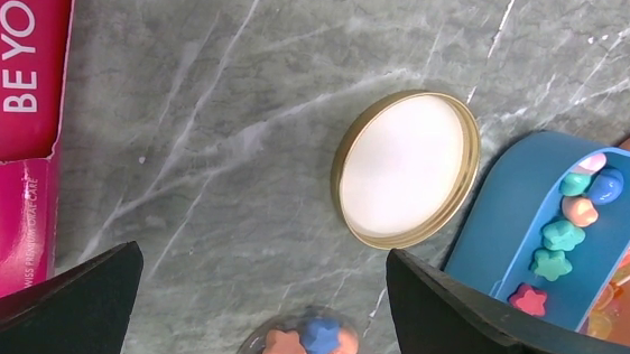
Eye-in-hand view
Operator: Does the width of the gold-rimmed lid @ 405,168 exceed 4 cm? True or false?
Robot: true
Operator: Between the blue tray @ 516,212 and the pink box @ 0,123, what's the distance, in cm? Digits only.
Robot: 23.5
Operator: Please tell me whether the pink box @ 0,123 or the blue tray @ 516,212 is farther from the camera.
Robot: blue tray
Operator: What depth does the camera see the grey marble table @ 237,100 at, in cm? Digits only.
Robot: 18.4
